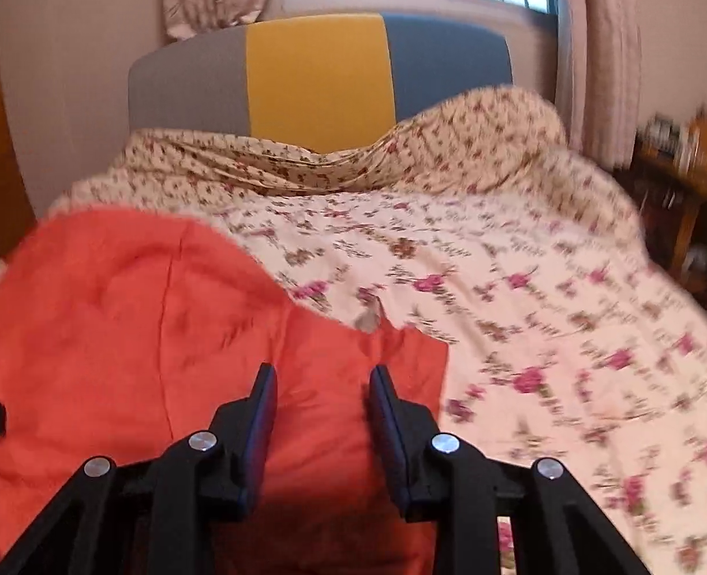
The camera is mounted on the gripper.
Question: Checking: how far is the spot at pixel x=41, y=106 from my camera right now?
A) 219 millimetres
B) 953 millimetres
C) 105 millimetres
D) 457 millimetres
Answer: B

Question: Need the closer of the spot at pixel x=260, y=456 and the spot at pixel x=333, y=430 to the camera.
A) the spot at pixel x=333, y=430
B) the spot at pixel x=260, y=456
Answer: B

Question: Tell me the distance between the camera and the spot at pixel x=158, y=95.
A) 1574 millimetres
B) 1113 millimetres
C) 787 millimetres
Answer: C

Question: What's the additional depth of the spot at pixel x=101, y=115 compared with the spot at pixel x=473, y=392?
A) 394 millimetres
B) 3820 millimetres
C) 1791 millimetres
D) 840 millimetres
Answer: D

